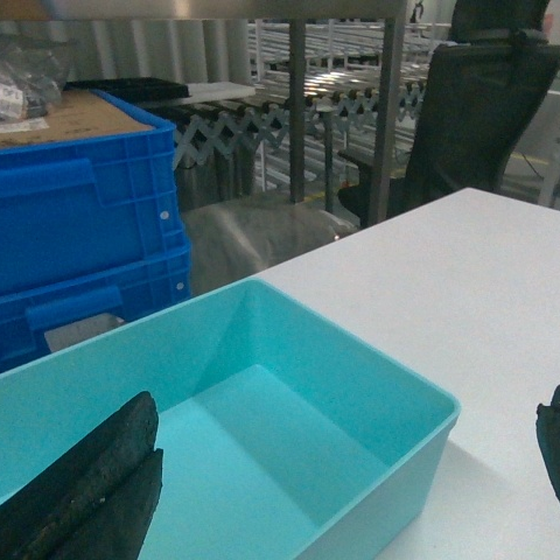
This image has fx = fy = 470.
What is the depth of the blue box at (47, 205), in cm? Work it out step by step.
Actual span ≈ 15.4 cm
Edges: (32, 146), (67, 279)
Apparent span = √((67 - 32)² + (279 - 146)²) = 138 px
Distance = focal length · actual span / apparent span = 470 · 15.4 / 138 = 52.4 cm
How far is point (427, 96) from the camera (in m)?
1.267
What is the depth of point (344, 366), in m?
0.382
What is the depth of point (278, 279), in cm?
66.1
